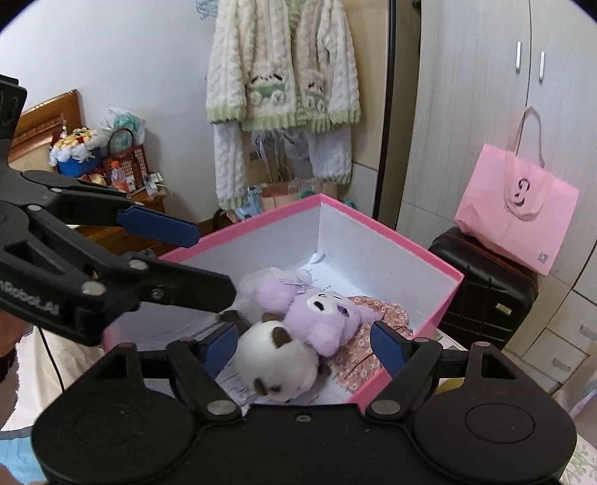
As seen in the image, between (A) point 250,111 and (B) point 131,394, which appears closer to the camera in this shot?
(B) point 131,394

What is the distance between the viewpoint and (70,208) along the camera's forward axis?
11.6 cm

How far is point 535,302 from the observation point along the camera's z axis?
2.282 feet

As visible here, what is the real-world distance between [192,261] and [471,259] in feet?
2.259

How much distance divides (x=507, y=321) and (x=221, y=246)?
0.728m

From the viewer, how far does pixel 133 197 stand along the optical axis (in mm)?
969

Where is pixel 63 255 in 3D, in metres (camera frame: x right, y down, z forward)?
(-0.086, -0.004, 0.072)

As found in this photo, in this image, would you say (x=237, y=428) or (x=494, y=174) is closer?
(x=237, y=428)

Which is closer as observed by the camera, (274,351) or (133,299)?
(133,299)

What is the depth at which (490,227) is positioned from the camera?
61.4cm

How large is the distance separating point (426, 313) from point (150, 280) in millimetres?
275

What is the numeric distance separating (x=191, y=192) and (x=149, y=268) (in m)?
1.521

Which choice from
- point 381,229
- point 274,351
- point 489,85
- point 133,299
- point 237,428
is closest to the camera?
point 237,428

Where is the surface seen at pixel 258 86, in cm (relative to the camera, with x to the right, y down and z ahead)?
(-13.9, -56.2, 73.8)

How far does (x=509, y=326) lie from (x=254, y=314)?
69.3cm

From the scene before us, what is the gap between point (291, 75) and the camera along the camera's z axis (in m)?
0.757

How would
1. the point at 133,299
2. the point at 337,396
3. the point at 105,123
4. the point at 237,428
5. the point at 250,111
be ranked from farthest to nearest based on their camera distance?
the point at 105,123 > the point at 250,111 > the point at 337,396 > the point at 133,299 > the point at 237,428

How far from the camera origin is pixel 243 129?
855mm

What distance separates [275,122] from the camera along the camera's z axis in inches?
32.23

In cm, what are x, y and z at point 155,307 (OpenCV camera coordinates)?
(-15.6, 4.5, 26.3)

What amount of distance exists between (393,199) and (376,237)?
0.974m

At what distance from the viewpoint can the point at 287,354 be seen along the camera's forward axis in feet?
0.714

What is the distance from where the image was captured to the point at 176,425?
0.047m
